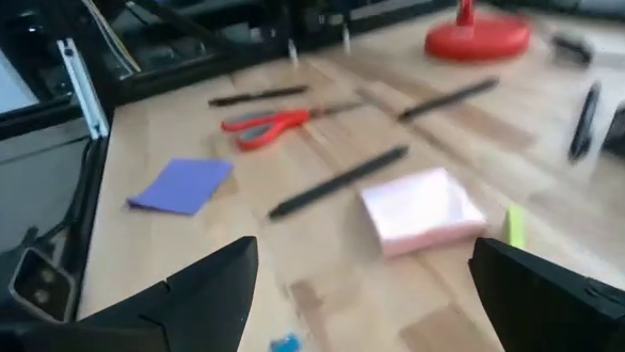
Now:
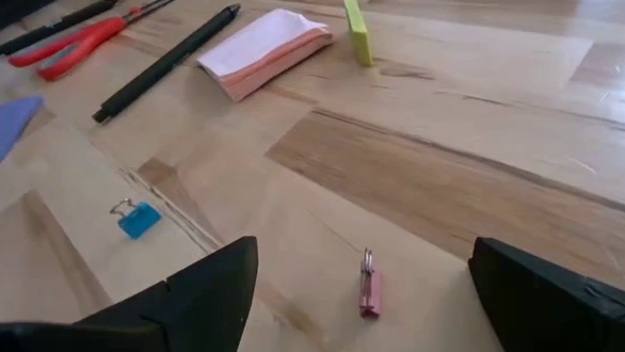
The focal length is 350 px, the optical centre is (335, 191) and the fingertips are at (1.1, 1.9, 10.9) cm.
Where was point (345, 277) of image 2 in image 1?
out of view
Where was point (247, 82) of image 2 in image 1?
[401, 247]
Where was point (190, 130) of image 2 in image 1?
[340, 266]
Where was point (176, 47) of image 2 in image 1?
[348, 172]
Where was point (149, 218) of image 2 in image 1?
[292, 348]
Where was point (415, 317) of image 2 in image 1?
out of view
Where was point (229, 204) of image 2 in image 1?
out of view
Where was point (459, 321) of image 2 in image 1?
out of view
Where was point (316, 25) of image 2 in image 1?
[475, 213]
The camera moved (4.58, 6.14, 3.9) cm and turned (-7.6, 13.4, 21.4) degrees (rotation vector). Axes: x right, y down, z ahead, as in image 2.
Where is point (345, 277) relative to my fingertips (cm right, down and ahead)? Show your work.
Match in image 1: out of view, so can't triangulate
Depth by eye ≈ 12.4 cm
Right of the camera = (x - centre x) × depth / focal length = (345 - 335) × 12.4 / 350 = 0.4 cm
Down from the camera = (y - centre y) × depth / focal length = (277 - 191) × 12.4 / 350 = 3.0 cm
Offset = (right, down, depth) - fingertips = (0.4, 3.0, 12.4) - (1.1, 1.9, 10.9) = (-0.7, 1.1, 1.5) cm
Between the fingers? maybe
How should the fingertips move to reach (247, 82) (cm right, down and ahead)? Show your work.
Match in image 1: (401, 247)
Lens distortion: small
With the camera's turn undone = (401, 247) rotated by (7.6, -13.4, -21.4) degrees = (327, 188)
Parallax in y = 188 - 82 = 106 px
Pixels from centre = 188 - 191 = -3 px
Depth = (focal length × move down - pixels from centre × move ahead) / parallax = (350 × 6.14 - (-3) × 3.9) / 106 = (2149 - (-11.7)) / 106 = 2160.7 / 106 = 20.4 cm
Right of the camera = (x - centre x) × depth / focal length = (247 - 335) × 20.4 / 350 = -5.1 cm
Down from the camera = (y - centre y) × depth / focal length = (82 - 191) × 20.4 / 350 = -6.4 cm
Offset = (right, down, depth) - fingertips = (-5.1, -6.4, 20.4) - (1.1, 1.9, 10.9) = (-6.2, -8.3, 9.5) cm
Between the fingers? no
